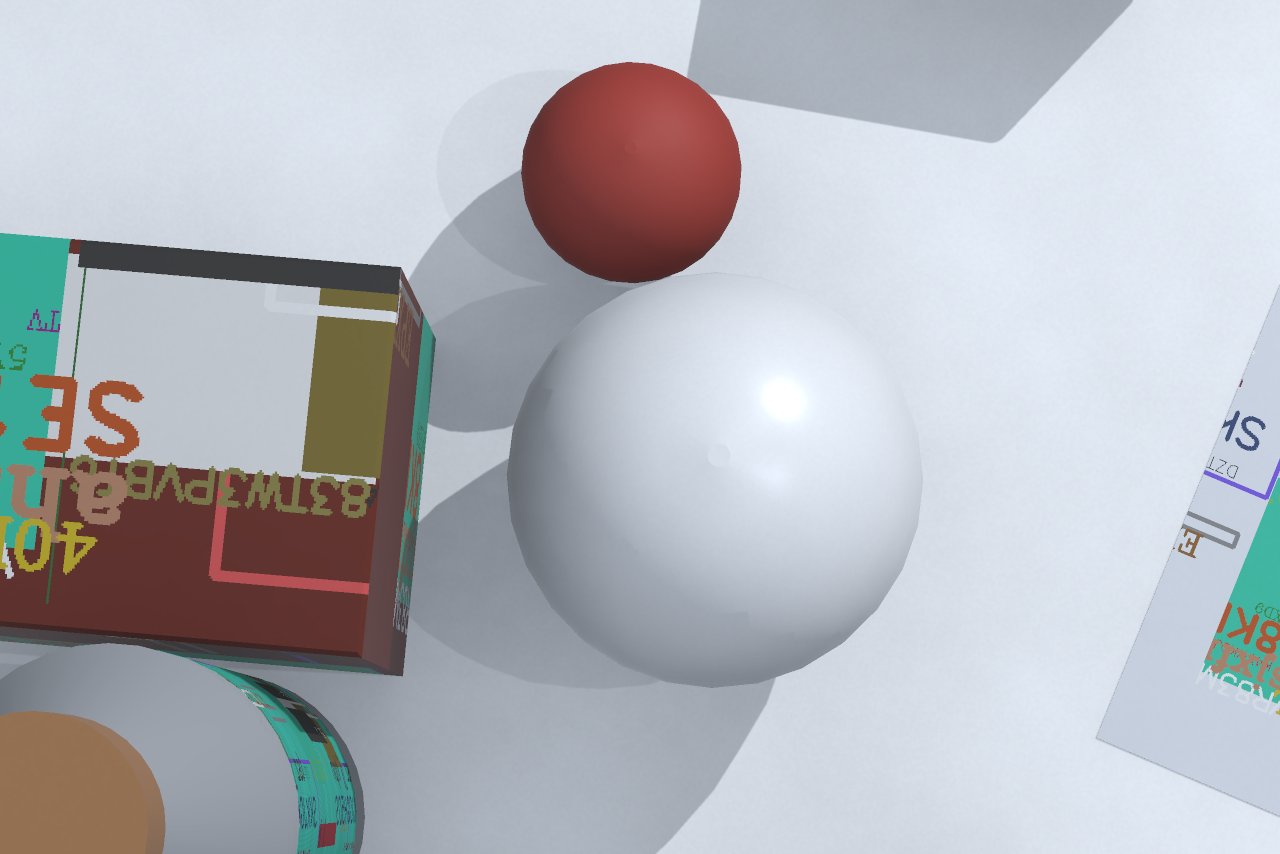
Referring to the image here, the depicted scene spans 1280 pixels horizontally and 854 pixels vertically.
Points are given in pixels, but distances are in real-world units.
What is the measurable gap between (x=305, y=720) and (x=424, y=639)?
48mm

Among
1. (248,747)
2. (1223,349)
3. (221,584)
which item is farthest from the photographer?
(1223,349)

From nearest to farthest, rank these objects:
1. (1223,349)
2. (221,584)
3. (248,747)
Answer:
(248,747) → (221,584) → (1223,349)

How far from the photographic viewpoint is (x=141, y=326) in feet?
1.47

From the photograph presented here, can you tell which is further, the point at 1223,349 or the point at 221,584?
the point at 1223,349

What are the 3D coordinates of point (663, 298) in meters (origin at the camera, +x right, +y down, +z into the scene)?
(0.004, -0.021, 0.467)

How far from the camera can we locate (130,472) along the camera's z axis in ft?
1.46

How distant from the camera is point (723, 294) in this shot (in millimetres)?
466

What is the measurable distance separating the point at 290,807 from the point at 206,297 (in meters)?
0.09

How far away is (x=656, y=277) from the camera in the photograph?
0.50 metres

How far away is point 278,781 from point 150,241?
156 millimetres

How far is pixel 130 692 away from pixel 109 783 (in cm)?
3.5

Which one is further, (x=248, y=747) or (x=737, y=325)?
(x=737, y=325)

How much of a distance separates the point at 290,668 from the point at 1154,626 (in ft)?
0.52

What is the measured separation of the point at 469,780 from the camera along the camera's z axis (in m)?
0.51

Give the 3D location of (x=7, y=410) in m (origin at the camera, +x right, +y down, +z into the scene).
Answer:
(-0.101, -0.003, 0.447)

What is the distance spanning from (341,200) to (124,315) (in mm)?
86

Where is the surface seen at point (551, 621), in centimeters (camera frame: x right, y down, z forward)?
(-1.6, 3.6, 51.6)

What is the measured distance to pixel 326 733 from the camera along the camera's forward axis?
0.49m

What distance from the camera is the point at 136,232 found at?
52.6 centimetres

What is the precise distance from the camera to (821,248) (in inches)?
20.67

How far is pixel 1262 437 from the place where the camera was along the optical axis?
1.705ft

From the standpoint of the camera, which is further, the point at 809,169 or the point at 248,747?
the point at 809,169
